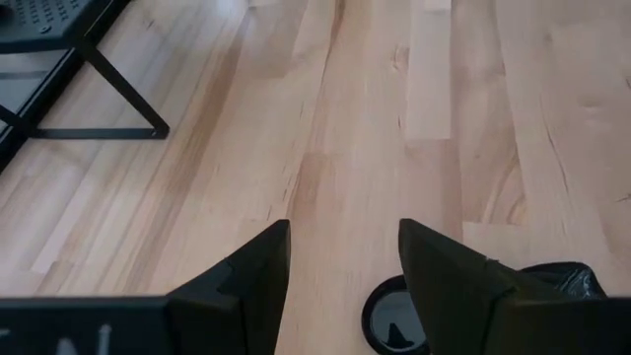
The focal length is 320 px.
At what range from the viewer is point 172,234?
0.295m

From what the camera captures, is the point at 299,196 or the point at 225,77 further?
the point at 225,77

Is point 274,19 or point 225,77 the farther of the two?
point 274,19

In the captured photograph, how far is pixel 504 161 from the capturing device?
0.865 feet

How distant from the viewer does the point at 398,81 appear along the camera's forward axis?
33.1cm

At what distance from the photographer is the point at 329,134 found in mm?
315

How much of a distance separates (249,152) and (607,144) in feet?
1.015

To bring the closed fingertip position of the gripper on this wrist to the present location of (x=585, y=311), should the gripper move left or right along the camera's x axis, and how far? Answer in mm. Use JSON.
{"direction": "right", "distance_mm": 24}

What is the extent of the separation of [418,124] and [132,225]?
291mm

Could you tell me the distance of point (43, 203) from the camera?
34.9 centimetres

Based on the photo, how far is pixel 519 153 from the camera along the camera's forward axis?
0.868 ft

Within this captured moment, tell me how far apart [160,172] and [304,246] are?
0.184 meters

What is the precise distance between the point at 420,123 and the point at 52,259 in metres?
0.378

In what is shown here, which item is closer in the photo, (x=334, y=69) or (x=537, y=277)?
(x=537, y=277)

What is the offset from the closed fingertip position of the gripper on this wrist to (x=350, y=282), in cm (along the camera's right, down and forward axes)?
(1.4, 5.8, 13.1)

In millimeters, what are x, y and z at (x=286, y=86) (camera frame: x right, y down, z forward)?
(-36, -107, 363)

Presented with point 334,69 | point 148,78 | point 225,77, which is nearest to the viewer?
point 334,69

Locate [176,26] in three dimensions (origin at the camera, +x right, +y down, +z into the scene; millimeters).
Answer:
(-215, -236, 483)

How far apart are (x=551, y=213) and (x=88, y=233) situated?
1.351 ft

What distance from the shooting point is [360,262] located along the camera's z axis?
24.6 cm

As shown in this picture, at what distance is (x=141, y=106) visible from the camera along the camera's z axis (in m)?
0.323

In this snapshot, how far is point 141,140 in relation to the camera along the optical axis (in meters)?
0.368

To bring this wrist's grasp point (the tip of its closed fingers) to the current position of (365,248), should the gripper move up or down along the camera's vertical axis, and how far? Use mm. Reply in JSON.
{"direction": "down", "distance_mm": 34}

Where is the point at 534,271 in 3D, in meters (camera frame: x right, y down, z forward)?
(0.137, 0.057, 0.200)

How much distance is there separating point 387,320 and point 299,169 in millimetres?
151

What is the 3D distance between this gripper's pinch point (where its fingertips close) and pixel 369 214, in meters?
0.158

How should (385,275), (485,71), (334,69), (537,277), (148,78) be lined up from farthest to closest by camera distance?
(148,78) > (334,69) > (485,71) > (385,275) > (537,277)
